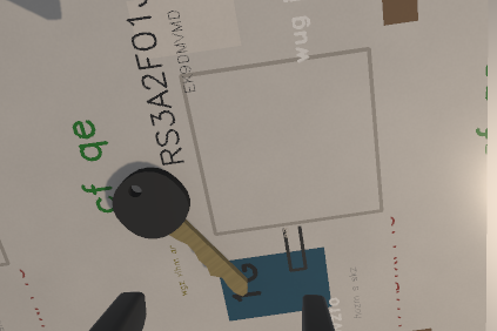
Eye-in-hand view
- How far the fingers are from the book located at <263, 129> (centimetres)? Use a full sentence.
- From the fingertips, the distance to the book located at <263, 129> comes to 6.9 centimetres.
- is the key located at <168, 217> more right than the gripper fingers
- no
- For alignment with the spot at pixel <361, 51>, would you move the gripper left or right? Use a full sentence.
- Measured against the claw, the spot at pixel <361, 51> lies right.
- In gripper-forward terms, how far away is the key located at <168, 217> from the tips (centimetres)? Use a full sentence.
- The fingertips would draw even with the key located at <168, 217> after a forward move of 6.4 centimetres.
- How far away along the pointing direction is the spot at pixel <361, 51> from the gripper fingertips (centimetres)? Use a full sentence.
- Looking down the gripper's axis, the fingertips are behind the spot at pixel <361, 51> by 6.9 centimetres.
